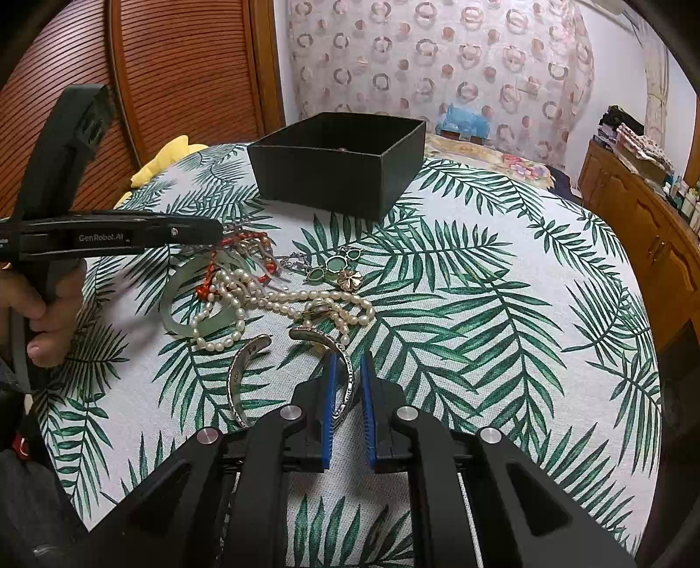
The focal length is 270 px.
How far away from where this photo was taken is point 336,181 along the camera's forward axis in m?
0.191

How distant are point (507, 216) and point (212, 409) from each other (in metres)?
0.268

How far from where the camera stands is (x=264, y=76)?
1.014m

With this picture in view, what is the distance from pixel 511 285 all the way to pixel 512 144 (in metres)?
2.007

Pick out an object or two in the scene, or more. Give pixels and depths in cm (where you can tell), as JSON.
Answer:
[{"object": "yellow soft toy", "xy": [161, 161], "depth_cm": 54.1}, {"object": "red cord", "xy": [203, 291]}, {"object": "green pendant", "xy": [337, 264], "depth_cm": 17.7}, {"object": "jade bangle", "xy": [174, 323]}, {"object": "patterned curtain", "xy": [437, 65]}, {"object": "silver cuff bangle", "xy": [347, 398]}]

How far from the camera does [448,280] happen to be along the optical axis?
16.3cm

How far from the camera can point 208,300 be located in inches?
6.34

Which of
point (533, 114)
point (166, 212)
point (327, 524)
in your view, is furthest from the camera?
point (533, 114)

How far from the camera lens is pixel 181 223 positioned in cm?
14.5

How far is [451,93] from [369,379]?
210.7 centimetres

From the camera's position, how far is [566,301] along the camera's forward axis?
0.145m

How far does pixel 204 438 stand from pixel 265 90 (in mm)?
1574

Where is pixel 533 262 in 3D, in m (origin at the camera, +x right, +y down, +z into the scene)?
(0.141, -0.025, 0.170)

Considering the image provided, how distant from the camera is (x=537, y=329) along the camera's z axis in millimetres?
134

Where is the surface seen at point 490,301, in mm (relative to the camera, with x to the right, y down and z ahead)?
(87, 4, 150)

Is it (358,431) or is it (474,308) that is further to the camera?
(474,308)

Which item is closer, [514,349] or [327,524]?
[327,524]

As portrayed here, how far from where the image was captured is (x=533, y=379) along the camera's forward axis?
0.115 meters
